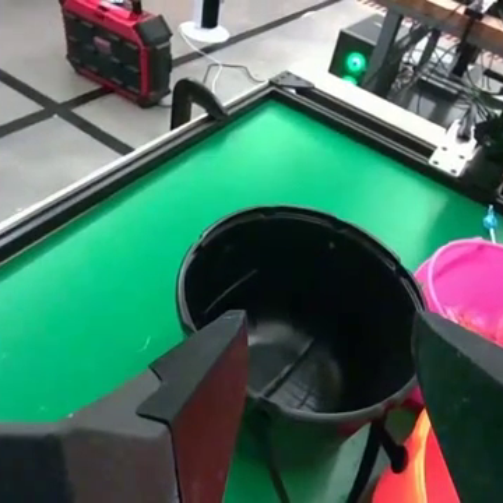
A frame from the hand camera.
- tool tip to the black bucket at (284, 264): 287 mm
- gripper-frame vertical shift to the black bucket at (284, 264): 87 mm down
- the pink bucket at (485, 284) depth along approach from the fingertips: 333 mm
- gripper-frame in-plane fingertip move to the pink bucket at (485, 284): 186 mm to the right, 132 mm down
